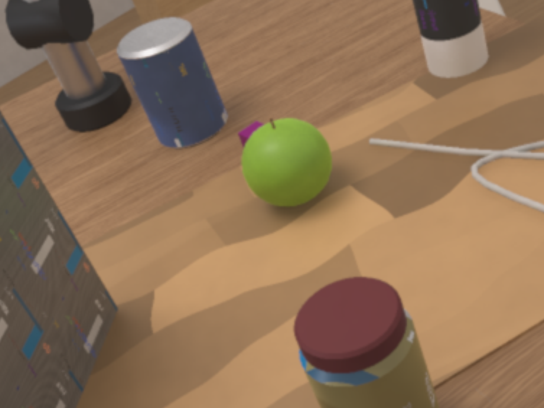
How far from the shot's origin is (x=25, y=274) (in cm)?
57.5

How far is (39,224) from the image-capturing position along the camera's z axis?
0.598 meters

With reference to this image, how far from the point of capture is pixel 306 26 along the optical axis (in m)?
1.000

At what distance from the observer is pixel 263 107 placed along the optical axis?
875mm

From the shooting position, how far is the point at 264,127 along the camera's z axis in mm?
696

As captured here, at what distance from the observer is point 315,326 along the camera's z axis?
44.1cm

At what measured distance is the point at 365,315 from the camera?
43.6 cm
